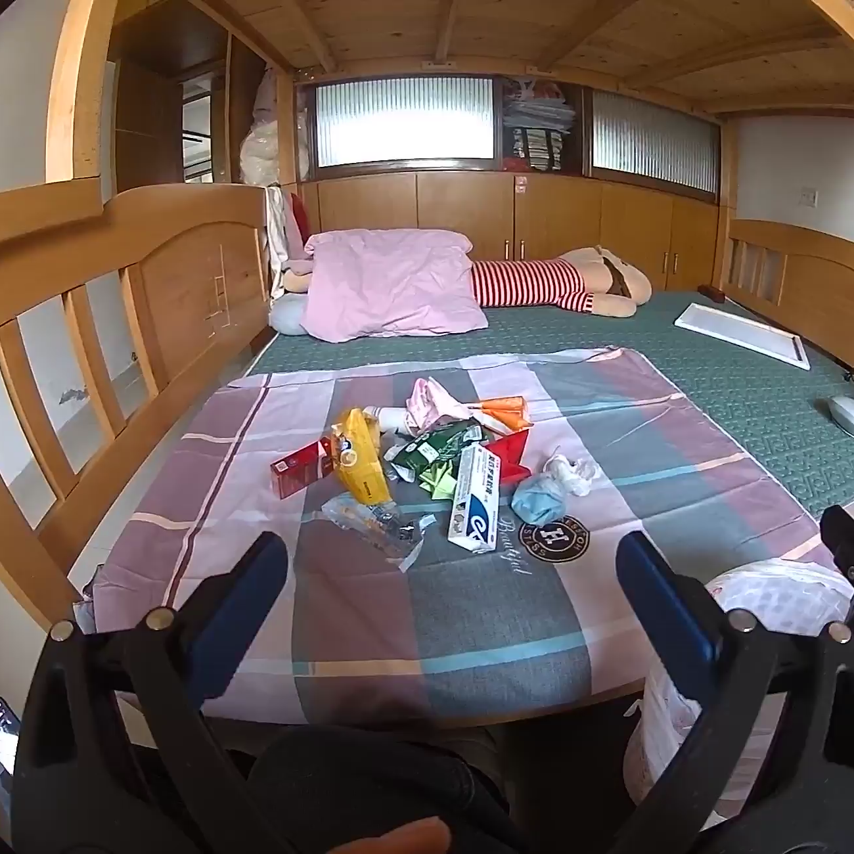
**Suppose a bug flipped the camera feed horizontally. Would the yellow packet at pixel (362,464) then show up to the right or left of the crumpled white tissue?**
right

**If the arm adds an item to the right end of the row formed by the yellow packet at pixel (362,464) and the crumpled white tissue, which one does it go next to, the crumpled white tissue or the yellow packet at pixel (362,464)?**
the crumpled white tissue

